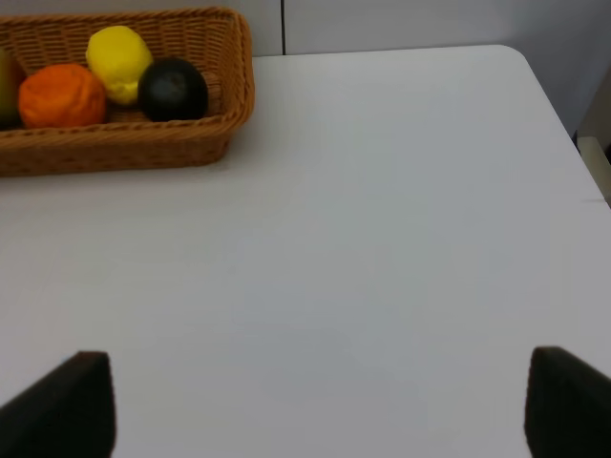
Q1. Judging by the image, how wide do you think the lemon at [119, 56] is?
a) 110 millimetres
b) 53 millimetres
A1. b)

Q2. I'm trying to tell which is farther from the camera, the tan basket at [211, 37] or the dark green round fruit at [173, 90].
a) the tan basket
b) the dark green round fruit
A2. a)

